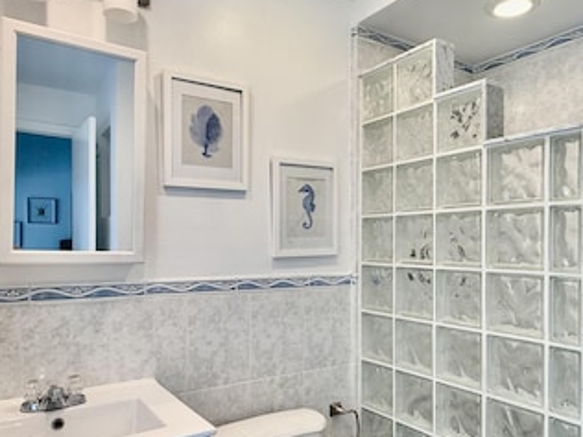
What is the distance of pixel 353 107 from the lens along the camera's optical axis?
212 cm

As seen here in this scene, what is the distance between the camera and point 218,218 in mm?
1745

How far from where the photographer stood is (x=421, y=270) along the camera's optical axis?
1783mm

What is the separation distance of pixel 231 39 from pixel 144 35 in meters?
0.33

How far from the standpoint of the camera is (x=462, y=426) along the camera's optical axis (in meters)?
1.61

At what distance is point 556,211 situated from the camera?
136 centimetres

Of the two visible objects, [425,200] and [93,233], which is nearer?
[93,233]

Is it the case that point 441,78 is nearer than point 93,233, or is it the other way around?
point 93,233

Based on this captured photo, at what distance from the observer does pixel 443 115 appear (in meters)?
1.71

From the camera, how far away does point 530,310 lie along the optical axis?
4.65 ft

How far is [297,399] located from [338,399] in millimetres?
211

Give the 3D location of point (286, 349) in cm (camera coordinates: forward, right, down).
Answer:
(186, -2, 53)

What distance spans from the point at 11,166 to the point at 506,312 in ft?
5.04

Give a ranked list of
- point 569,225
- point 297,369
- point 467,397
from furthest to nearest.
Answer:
point 297,369 > point 467,397 > point 569,225

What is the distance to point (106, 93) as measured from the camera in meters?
1.53

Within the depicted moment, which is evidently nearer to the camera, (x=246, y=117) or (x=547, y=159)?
(x=547, y=159)

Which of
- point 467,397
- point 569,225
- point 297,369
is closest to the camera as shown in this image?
point 569,225

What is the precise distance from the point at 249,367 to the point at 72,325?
646 millimetres

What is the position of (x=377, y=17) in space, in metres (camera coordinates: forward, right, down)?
(2.07, 0.37, -0.85)

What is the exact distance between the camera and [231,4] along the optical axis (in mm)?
1835

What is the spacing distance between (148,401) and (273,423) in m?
0.47

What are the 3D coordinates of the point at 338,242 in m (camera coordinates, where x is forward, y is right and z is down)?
(2.05, 0.21, 0.11)

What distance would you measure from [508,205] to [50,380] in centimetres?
148
